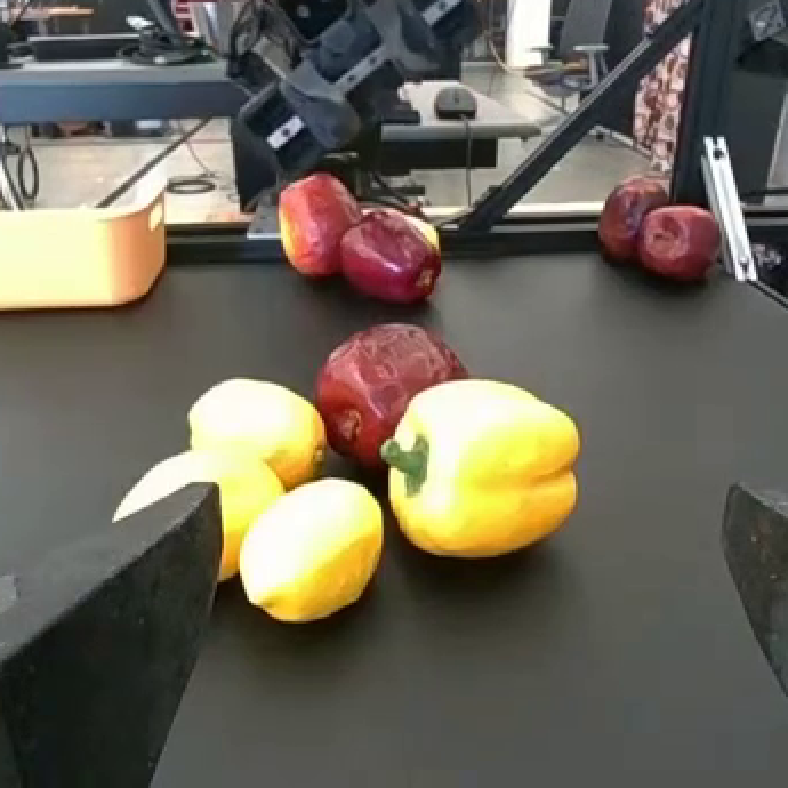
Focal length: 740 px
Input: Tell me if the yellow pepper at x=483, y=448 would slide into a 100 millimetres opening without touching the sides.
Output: Yes
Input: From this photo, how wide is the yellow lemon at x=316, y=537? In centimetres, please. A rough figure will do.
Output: 6 centimetres
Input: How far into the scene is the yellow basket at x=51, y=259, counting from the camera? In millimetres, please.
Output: 560 millimetres
